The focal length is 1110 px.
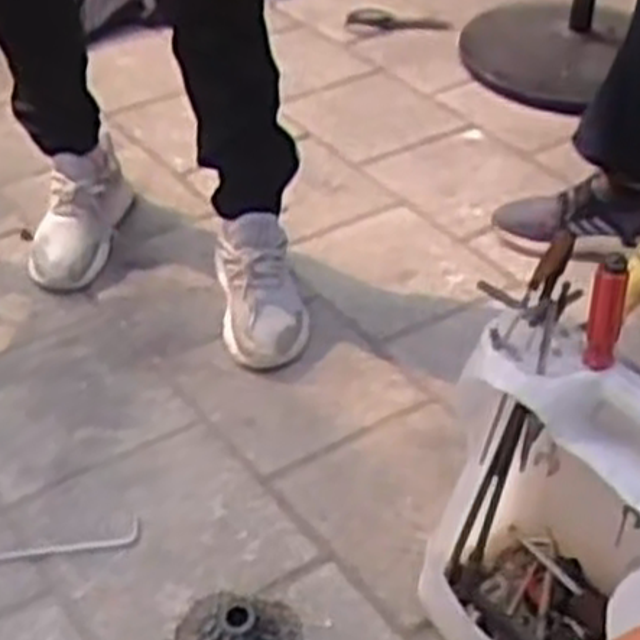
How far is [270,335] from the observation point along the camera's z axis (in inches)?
56.85

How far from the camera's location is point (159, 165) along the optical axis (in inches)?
82.28

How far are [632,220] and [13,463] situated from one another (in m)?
1.236

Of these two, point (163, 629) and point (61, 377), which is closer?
point (163, 629)

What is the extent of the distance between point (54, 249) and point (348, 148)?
88.2 cm

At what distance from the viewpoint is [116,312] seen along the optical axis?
155.1 centimetres

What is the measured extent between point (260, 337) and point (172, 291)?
0.774 feet

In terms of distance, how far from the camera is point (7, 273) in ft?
5.338

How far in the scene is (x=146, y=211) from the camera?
5.977 ft

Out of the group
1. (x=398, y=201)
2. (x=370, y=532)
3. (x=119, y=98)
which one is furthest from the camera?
(x=119, y=98)

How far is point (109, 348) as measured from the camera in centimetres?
144.0

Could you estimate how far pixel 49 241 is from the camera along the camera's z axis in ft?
5.308

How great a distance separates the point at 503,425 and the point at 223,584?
34.4 cm

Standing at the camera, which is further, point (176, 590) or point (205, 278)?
point (205, 278)

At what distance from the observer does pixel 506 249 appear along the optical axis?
189.5 centimetres

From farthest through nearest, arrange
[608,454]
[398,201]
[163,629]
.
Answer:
[398,201] → [163,629] → [608,454]

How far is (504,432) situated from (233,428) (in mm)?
425

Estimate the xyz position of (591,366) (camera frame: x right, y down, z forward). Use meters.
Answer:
(0.214, 0.036, 0.874)

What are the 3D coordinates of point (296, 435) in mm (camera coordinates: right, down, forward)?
(-28, 139, 1327)

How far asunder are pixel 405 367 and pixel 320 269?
28.9 cm

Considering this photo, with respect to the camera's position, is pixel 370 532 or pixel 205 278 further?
pixel 205 278

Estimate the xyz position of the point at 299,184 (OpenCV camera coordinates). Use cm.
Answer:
(-3.7, -24.7, 202.6)

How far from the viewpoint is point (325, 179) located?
2.113 meters
